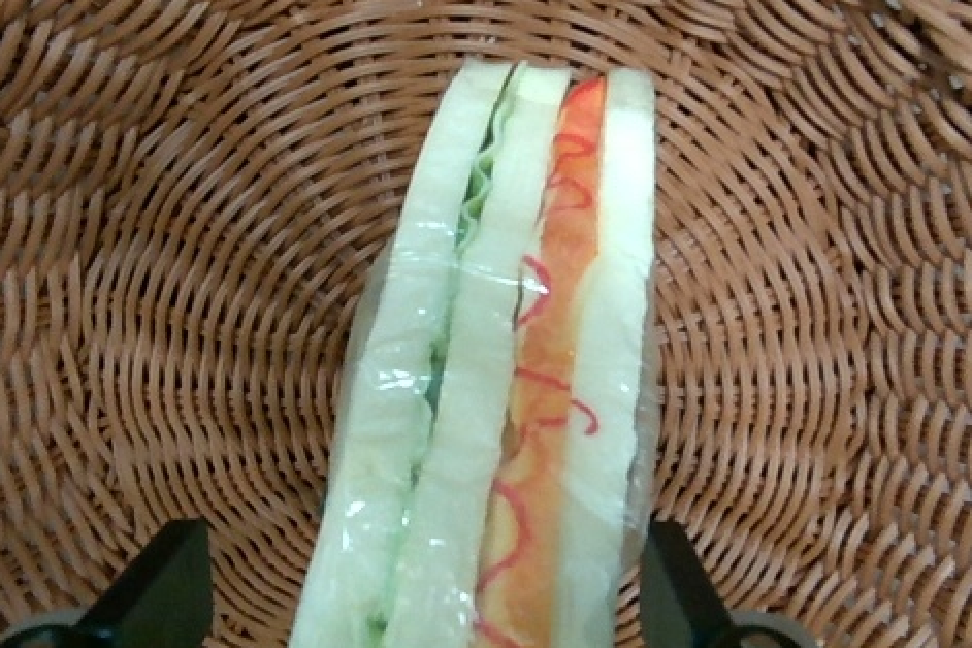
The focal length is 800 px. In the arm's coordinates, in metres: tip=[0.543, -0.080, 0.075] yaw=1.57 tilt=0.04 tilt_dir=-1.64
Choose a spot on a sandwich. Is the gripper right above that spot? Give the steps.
Sandwich: pixel (424, 616)
Going straight down, the gripper lands at: (431, 541)
Error right in the picture ~ 0.004 m
Error up in the picture ~ 0.011 m (measured parallel to the ground, though from here the point appears below the landing spot)
Picture right, in the arm's axes = (cos(yaw), sin(yaw)) = (cos(1.57), sin(1.57)) = (0.001, 1.000)
Picture up, in the arm's axes = (-sin(yaw), cos(yaw)) = (-1.000, 0.001)
Move = error right * picture right + error up * picture up = 0.004 * (0.001, 1.000) + 0.011 * (-1.000, 0.001) = (-0.011, 0.004) m
Goal = tip + move = (0.543, -0.080) + (-0.011, 0.004) = (0.532, -0.076) m
Length of the move = sqrt((-0.011)**2 + 0.004**2) = 0.012 m
Lined up (within 0.02 m)? 0.012 < 0.02, so yes
